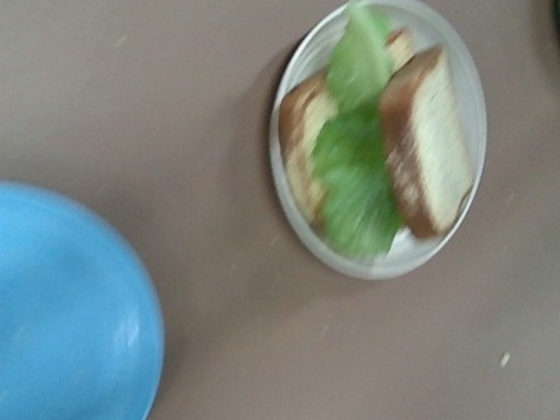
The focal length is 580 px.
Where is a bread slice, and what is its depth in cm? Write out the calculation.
Position in the image: (428, 160)
Opposite edges: (406, 63), (444, 234)
Span in pixels = √((444 − 406)² + (234 − 63)²) = 175 px
Actual span ≈ 10.6 cm
Distance from the camera = focal length × actual span ÷ span in pixels = 580 × 10.6 ÷ 175 = 35.1 cm
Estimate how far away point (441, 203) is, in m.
0.354
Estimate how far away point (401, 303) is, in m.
0.487
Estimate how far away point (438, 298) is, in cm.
50.6
